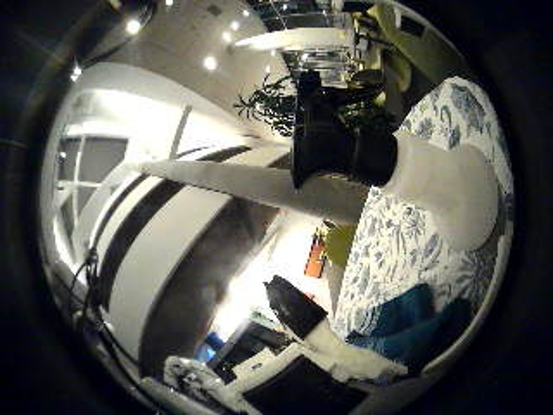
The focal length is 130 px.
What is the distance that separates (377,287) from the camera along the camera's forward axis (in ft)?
0.964

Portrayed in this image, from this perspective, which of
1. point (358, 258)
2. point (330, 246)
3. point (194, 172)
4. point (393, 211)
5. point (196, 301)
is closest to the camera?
point (393, 211)

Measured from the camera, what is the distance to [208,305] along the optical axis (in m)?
1.867

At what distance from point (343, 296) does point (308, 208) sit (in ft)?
4.285

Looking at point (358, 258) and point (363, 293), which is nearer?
point (363, 293)

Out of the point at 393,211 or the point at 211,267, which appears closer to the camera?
the point at 393,211

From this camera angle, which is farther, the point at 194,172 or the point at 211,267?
the point at 194,172

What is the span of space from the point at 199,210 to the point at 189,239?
549mm

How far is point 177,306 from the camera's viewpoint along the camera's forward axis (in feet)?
4.117

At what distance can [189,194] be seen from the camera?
7.378 ft

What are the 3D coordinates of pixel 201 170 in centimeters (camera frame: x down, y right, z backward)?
(-68.5, -147.3, -237.7)

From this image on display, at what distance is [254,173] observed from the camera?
200.9 cm

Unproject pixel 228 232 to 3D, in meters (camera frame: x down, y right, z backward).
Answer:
(0.477, -0.793, -2.165)

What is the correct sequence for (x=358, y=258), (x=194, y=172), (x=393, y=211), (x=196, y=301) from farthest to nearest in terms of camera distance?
(x=194, y=172), (x=196, y=301), (x=358, y=258), (x=393, y=211)

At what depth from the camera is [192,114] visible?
3.605 m

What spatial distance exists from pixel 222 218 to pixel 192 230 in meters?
0.482

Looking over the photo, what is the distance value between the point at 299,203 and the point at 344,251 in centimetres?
85.5

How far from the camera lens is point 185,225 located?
1.714 meters

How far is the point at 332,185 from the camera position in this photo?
166.8 centimetres

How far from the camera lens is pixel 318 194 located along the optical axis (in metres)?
1.700

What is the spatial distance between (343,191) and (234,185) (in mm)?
1656

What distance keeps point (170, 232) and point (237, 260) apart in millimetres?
1432

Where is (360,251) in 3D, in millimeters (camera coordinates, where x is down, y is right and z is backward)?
(226, 409, -549)
